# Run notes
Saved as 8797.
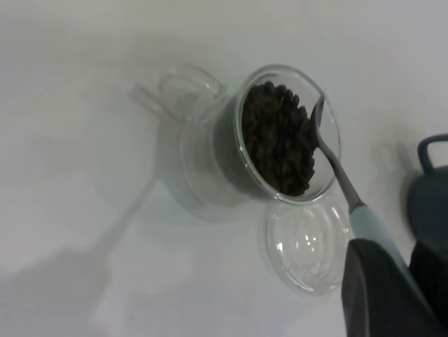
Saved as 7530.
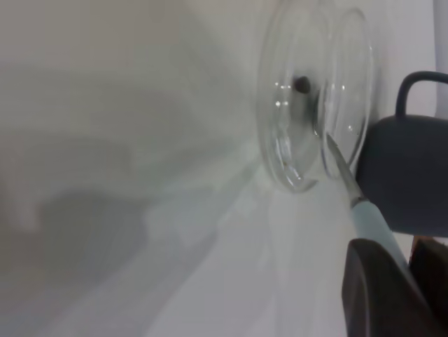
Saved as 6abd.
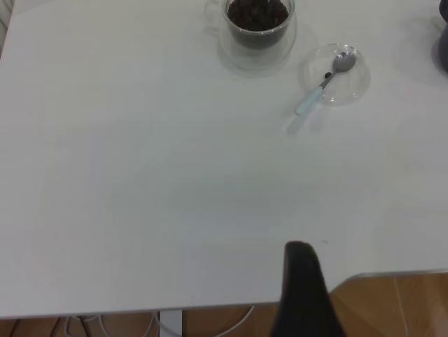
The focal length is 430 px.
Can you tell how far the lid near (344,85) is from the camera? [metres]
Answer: 0.553
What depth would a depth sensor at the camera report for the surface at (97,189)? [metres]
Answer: 0.505
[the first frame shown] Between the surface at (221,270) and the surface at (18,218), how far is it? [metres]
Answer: 0.134
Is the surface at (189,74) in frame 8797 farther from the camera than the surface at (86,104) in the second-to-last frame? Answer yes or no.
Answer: Yes
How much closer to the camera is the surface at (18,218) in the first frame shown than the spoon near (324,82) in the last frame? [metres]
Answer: 0.316
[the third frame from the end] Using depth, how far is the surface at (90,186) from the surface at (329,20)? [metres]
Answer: 0.299
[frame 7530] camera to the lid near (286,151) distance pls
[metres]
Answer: 0.209
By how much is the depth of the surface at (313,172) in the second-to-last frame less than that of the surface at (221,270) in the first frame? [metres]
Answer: 0.056
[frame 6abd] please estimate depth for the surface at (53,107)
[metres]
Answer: 0.557
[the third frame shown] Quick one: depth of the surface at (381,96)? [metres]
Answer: 0.543
